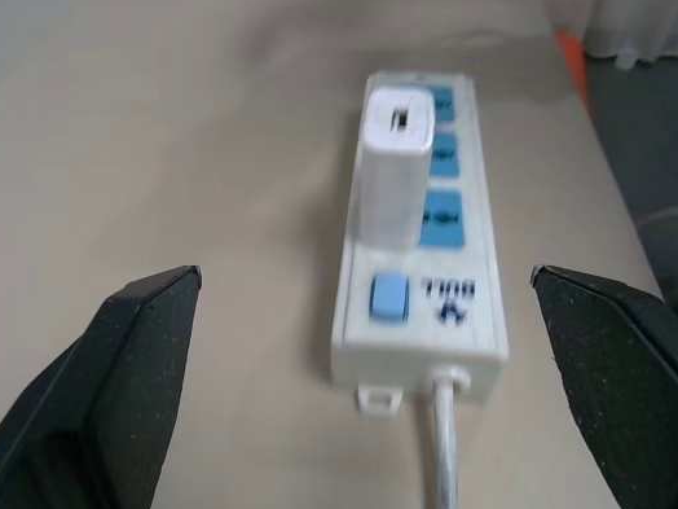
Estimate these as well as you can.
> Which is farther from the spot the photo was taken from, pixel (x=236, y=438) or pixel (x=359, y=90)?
pixel (x=359, y=90)
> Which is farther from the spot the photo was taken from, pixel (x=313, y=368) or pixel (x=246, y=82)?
pixel (x=246, y=82)
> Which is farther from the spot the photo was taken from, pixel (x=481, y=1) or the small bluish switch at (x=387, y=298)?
pixel (x=481, y=1)
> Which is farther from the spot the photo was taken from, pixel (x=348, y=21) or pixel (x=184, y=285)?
pixel (x=348, y=21)
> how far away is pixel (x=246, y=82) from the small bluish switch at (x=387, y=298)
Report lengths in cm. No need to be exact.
18 cm
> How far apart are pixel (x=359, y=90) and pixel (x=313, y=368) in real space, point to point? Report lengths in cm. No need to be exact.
16 cm
